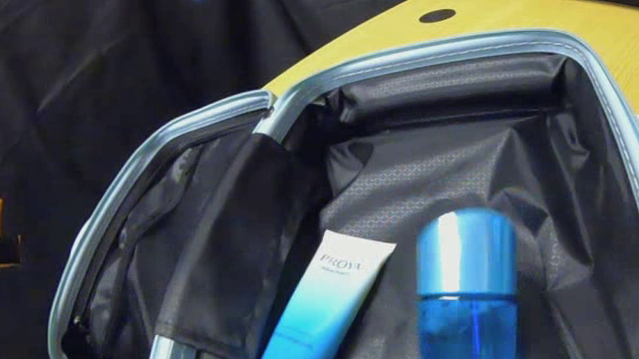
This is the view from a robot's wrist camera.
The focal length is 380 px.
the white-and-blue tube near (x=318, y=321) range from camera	0.173m
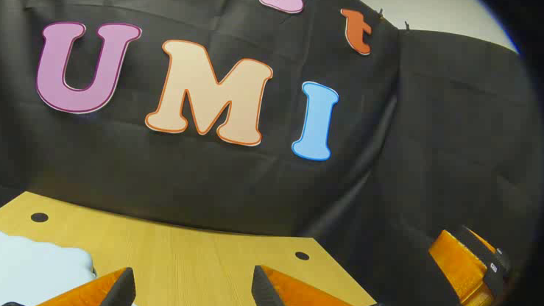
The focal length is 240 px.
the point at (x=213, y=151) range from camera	0.653m
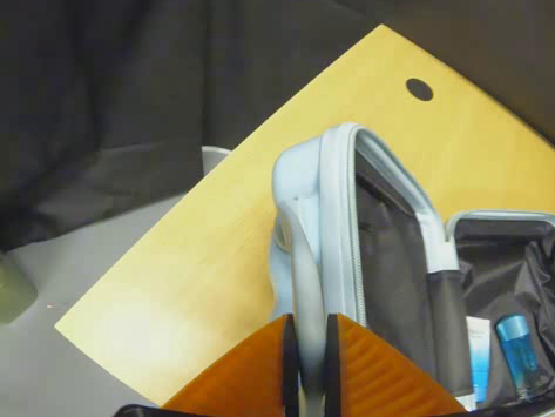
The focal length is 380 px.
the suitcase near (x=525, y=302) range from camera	0.405m
